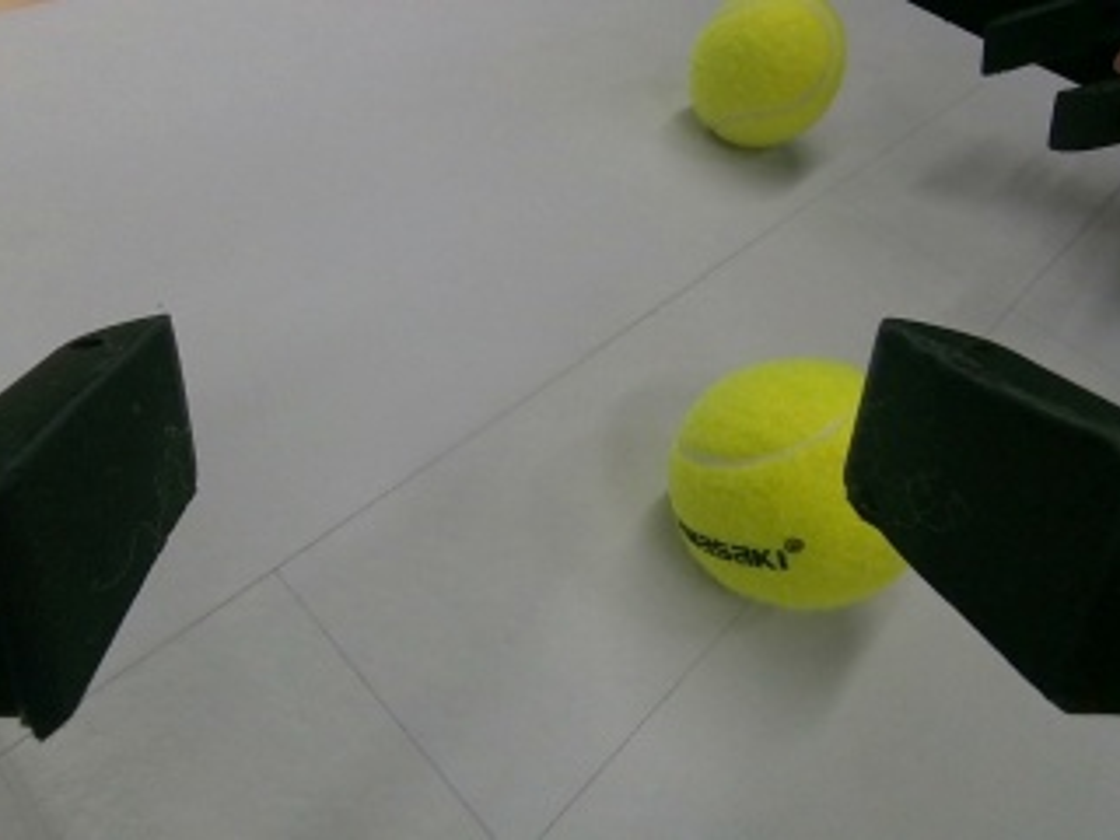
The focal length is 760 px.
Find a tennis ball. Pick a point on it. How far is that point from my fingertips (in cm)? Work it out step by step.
Where the fingertips would meet: pixel (505, 387), depth ≈ 10.8 cm
Tennis ball: pixel (775, 533), depth ≈ 17.9 cm
Ahead = object depth − fingertip depth = 17.9 − 10.8 = 7.1 cm
Right of the fingertips ≈ 6.7 cm
Down from the fingertips ≈ 3.1 cm
Straight-line distance = √(ahead² + right² + down²) = √(7.1² + 6.7² + 3.1²) = 10.2 cm
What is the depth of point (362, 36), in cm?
36.9
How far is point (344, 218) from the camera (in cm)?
28.6
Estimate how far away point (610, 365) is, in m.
0.264
